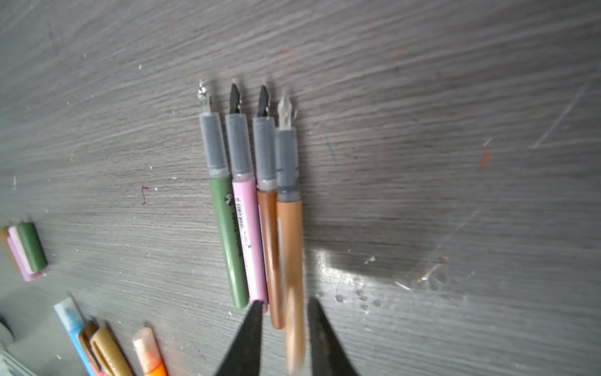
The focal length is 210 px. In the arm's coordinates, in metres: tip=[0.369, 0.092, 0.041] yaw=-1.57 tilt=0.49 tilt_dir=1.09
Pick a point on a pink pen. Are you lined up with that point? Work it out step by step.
Pink pen: at (249, 240)
Going straight down, the gripper lands at: (298, 287)
Offset right in the image ≈ -0.028 m
Offset up in the image ≈ 0.019 m
Image right, in the arm's axes = (cos(yaw), sin(yaw)) = (cos(-1.57), sin(-1.57)) = (0.001, -1.000)
Image up, in the arm's axes = (-sin(yaw), cos(yaw)) = (1.000, 0.001)
Move = offset right * image right + offset up * image up = -0.028 * (0.001, -1.000) + 0.019 * (1.000, 0.001) = (0.019, 0.028) m
New position = tip + move = (0.369, 0.092) + (0.019, 0.028) = (0.388, 0.120) m
Length of the move = sqrt(0.019^2 + 0.028^2) = 0.034 m
Lined up (within 0.02 m)? 0.034 >= 0.02, so no
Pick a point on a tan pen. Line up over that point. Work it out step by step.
Tan pen: at (290, 234)
Going straight down, the gripper lands at: (298, 287)
Offset right in the image ≈ -0.004 m
Offset up in the image ≈ 0.027 m
Image right, in the arm's axes = (cos(yaw), sin(yaw)) = (cos(-1.57), sin(-1.57)) = (0.001, -1.000)
Image up, in the arm's axes = (-sin(yaw), cos(yaw)) = (1.000, 0.001)
Move = offset right * image right + offset up * image up = -0.004 * (0.001, -1.000) + 0.027 * (1.000, 0.001) = (0.027, 0.004) m
New position = tip + move = (0.369, 0.092) + (0.027, 0.004) = (0.396, 0.096) m
Length of the move = sqrt(0.027^2 + 0.004^2) = 0.027 m
Lined up already (within 0.02 m)? 0.027 >= 0.02, so no
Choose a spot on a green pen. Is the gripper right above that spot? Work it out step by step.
Green pen: at (228, 240)
Going straight down, the gripper lands at: (298, 287)
Offset right in the image ≈ -0.043 m
Offset up in the image ≈ 0.016 m
Image right, in the arm's axes = (cos(yaw), sin(yaw)) = (cos(-1.57), sin(-1.57)) = (0.001, -1.000)
Image up, in the arm's axes = (-sin(yaw), cos(yaw)) = (1.000, 0.001)
Move = offset right * image right + offset up * image up = -0.043 * (0.001, -1.000) + 0.016 * (1.000, 0.001) = (0.016, 0.043) m
New position = tip + move = (0.369, 0.092) + (0.016, 0.043) = (0.385, 0.135) m
Length of the move = sqrt(0.016^2 + 0.043^2) = 0.046 m
Lined up (within 0.02 m)? 0.046 >= 0.02, so no
